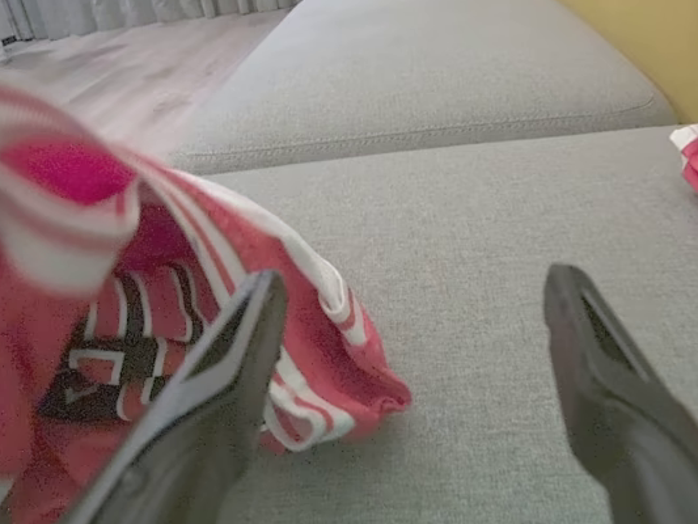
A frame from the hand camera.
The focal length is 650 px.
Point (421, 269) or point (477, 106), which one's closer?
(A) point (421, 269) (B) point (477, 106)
(A)
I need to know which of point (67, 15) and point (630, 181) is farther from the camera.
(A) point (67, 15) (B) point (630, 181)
(A)
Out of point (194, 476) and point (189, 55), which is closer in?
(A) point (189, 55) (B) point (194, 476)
(B)
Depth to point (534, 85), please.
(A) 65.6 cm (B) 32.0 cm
(A)
